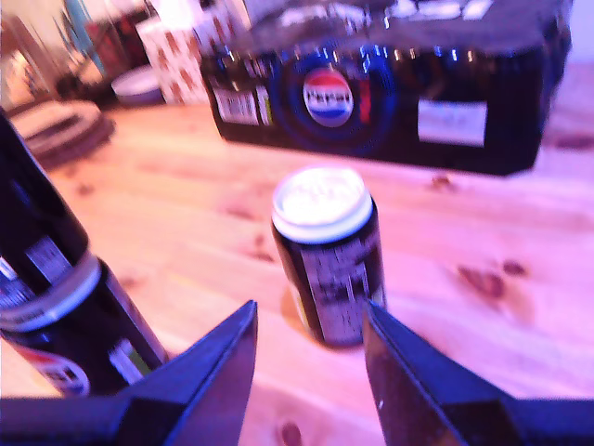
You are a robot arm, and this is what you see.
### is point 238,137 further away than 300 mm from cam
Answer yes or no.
Yes.

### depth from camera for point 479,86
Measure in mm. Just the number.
361

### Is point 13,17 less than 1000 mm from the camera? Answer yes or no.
Yes.

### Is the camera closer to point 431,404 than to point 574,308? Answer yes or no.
Yes.

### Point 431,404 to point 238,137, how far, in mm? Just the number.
512

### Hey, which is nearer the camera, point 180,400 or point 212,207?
point 180,400

